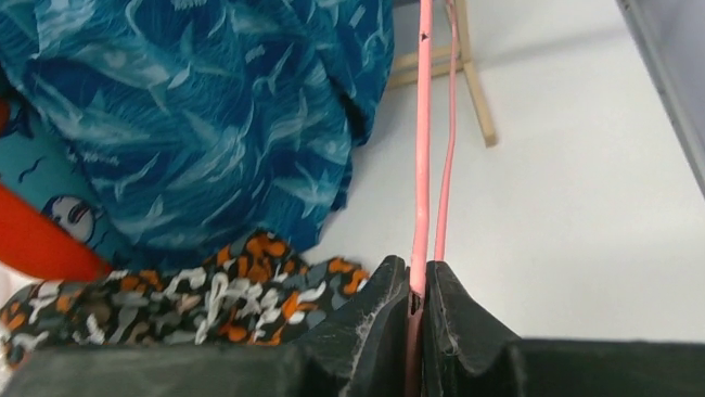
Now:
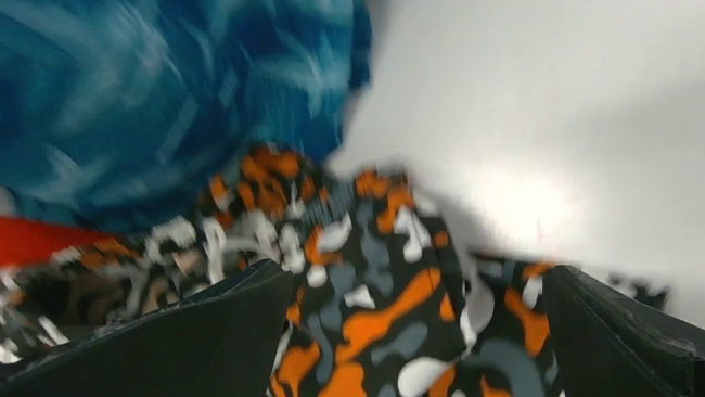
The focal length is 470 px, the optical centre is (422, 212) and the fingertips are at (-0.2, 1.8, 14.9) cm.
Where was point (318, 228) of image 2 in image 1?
[296, 292]
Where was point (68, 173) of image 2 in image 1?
[152, 218]
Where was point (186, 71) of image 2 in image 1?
[245, 171]
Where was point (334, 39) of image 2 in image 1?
[331, 174]
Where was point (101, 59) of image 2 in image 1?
[213, 153]
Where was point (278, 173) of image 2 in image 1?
[269, 253]
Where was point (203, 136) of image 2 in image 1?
[231, 216]
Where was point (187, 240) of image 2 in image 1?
[197, 285]
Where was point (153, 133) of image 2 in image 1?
[210, 207]
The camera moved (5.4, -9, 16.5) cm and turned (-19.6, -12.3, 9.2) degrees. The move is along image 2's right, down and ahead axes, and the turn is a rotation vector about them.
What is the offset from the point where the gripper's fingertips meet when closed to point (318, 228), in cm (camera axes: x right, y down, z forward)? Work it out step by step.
Same point in image 1: (296, 292)
Lens distortion: small
Corrected for the turn = (296, 292) rotated by (19.6, 12.3, -9.2) degrees = (402, 140)
Shift in y = 140 - 228 = -88 px
Pixels from centre = 140 - 212 = -72 px
Depth = (focal length × move down - pixels from centre × move ahead) / shift = (470 × (-9) - (-72) × 16.5) / (-88) = (-4230 - (-1188)) / (-88) = -3042 / (-88) = 34.6 cm
Right of the camera = (x - centre x) × depth / focal length = (318 - 422) × 34.6 / 470 = -7.7 cm
Down from the camera = (y - centre y) × depth / focal length = (228 - 212) × 34.6 / 470 = 1.2 cm
Offset = (right, down, depth) - fingertips = (-7.7, 1.2, 34.6) - (-0.2, 1.8, 14.9) = (-7.5, -0.6, 19.7) cm
Between the fingers? no
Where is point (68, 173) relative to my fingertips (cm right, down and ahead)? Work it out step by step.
Same point in image 1: (152, 218)
Lens distortion: small
Corrected for the turn = (152, 218) rotated by (19.6, 12.3, -9.2) degrees = (257, 93)
Shift in x = 257 - 68 = 189 px
Pixels from centre = 257 - 422 = -165 px
Depth = (focal length × move right - pixels from centre × move ahead) / shift = (470 × 5.4 - (-165) × 16.5) / 189 = (2538 - (-2722.5)) / 189 = 5260.5 / 189 = 27.8 cm
Right of the camera ≈ -21.3 cm
Down from the camera ≈ -2.4 cm
Offset = (right, down, depth) - fingertips = (-21.3, -2.4, 27.8) - (-0.2, 1.8, 14.9) = (-21.1, -4.2, 12.9) cm
Between the fingers? no
